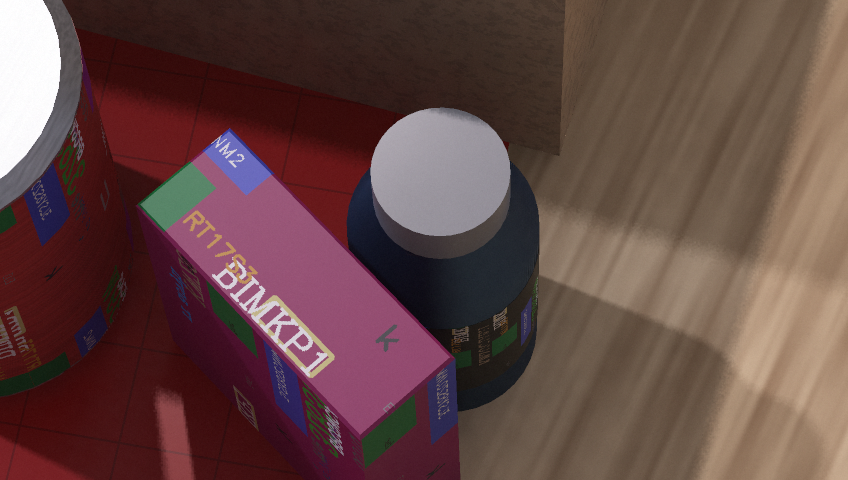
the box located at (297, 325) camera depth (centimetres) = 67.9
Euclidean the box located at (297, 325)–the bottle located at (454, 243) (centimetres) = 3.8
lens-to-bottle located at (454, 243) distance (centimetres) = 68.0
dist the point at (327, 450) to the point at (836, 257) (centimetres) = 14.6
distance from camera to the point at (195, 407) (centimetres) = 76.4
